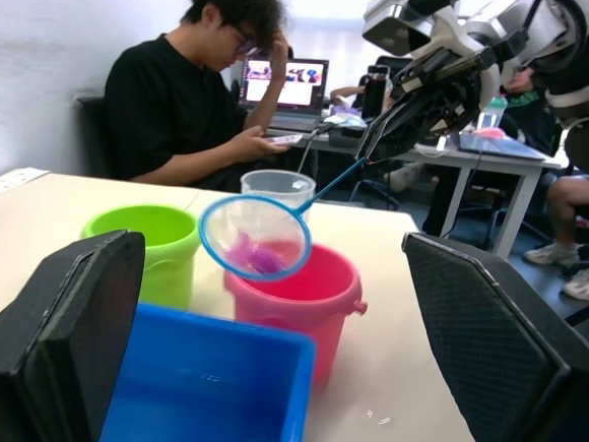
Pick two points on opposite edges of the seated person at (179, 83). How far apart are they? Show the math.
Real size: about 46.1 cm
Edges: (106, 83), (282, 85)
Size in the image = sqrt((282 - 106)^2 + (85 - 83)^2) = 176 px
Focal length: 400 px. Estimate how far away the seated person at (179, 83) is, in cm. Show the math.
Depth = focal length * real size / size in the image = 400 * 46.1 / 176 = 104.8 cm
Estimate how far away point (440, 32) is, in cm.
28.9
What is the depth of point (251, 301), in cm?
30.5
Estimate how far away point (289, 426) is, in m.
0.218
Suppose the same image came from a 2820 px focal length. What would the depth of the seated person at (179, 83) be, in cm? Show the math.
Depth = focal length * real size / size in the image = 2820 * 46.1 / 176 = 738.6 cm
